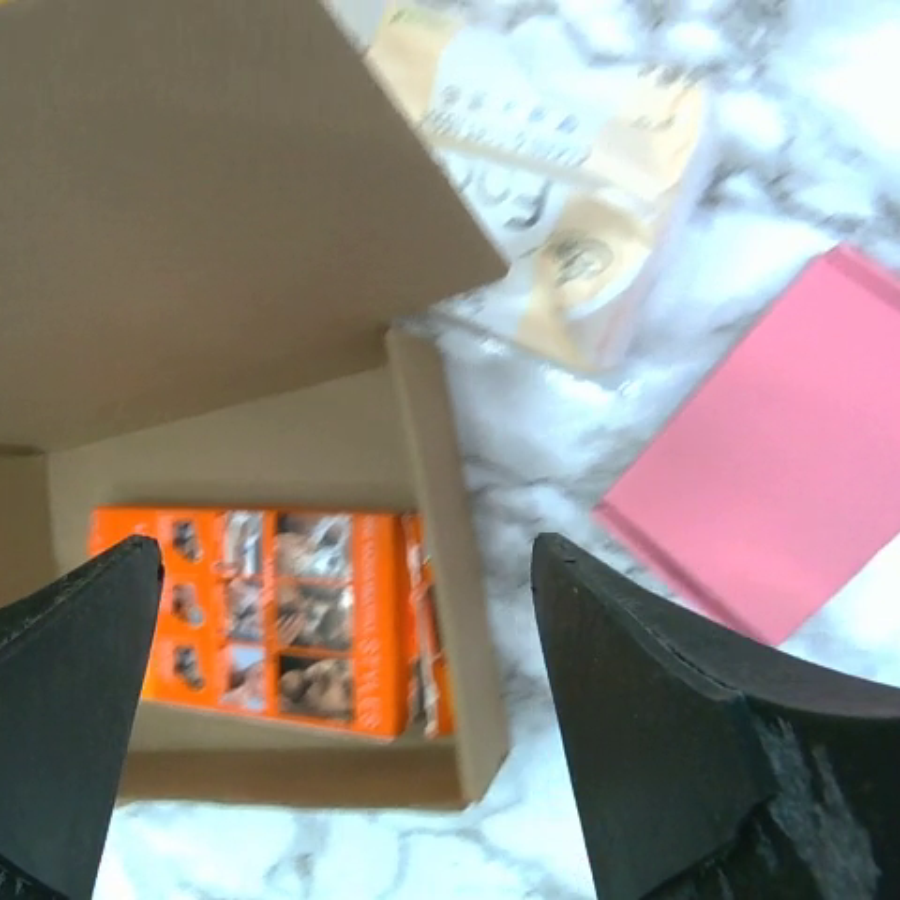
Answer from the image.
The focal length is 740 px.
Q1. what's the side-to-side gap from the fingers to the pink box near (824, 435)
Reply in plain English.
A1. Compared with the fingertips, the pink box near (824, 435) sits off to the side by 0.164 metres to the right.

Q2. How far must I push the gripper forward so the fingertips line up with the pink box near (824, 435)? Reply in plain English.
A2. To be level with the pink box near (824, 435), the gripper must still advance 0.086 metres.

